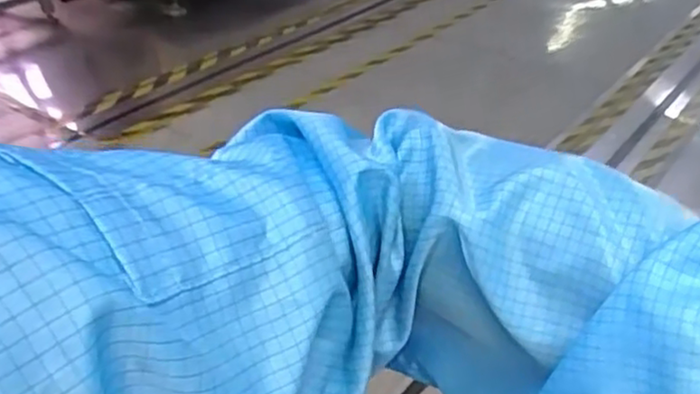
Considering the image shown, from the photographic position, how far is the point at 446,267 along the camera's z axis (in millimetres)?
303

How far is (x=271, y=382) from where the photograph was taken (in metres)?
0.231

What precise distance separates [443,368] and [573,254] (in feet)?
0.423

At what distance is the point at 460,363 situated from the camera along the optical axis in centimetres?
36.1

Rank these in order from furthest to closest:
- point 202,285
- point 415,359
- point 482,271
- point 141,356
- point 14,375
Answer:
point 415,359
point 482,271
point 202,285
point 141,356
point 14,375

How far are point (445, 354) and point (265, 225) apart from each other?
167 millimetres

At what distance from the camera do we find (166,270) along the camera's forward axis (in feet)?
0.699

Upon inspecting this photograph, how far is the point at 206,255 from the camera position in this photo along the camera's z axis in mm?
226

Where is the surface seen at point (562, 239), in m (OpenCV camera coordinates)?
(0.088, 0.018, 0.277)

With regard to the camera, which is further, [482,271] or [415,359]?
[415,359]

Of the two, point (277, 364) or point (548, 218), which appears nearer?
point (277, 364)

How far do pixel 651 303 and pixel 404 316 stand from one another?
111mm

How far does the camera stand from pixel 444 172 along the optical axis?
289 millimetres

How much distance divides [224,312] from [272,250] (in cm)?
2.7

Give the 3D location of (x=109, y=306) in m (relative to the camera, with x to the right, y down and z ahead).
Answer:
(-0.060, 0.028, 0.184)

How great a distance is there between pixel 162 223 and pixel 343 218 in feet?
0.261

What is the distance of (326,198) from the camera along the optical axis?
0.285 meters

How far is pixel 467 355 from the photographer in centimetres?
35.0

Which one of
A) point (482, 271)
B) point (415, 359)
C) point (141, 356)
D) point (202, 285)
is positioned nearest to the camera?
point (141, 356)

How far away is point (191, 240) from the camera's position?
22.5 centimetres

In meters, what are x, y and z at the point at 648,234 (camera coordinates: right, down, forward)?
(0.119, 0.015, 0.264)

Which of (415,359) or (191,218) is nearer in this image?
(191,218)

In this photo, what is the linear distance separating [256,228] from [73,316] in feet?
0.247
